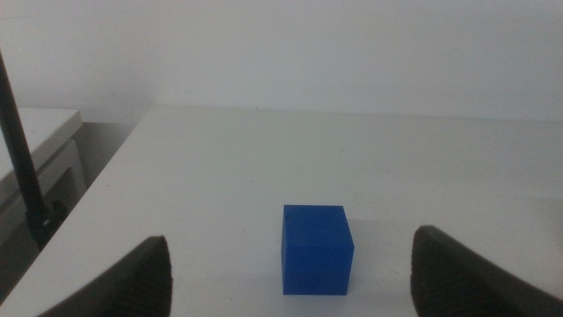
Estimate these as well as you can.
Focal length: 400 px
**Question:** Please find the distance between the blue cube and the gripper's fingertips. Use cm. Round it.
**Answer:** About 17 centimeters

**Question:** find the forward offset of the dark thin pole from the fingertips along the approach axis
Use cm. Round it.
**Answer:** About 30 centimeters

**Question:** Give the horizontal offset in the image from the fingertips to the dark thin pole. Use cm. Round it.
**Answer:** 28 centimeters to the left

